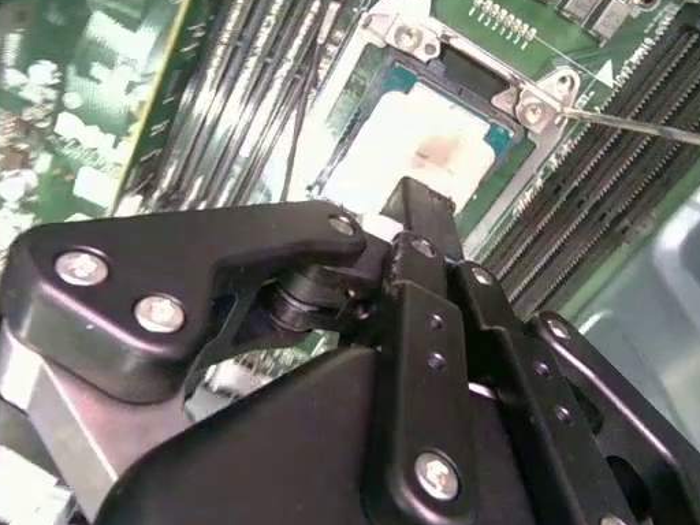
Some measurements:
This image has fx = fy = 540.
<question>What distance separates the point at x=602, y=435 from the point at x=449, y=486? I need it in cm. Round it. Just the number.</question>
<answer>6</answer>
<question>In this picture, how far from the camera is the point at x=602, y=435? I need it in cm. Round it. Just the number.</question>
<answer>11</answer>
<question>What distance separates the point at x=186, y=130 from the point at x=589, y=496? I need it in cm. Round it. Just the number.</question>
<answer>16</answer>
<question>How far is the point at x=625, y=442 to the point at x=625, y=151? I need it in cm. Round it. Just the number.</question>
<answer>11</answer>
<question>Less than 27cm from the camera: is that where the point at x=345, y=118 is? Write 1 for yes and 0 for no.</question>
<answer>1</answer>
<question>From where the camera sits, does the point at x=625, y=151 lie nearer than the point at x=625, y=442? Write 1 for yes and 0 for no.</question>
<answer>0</answer>
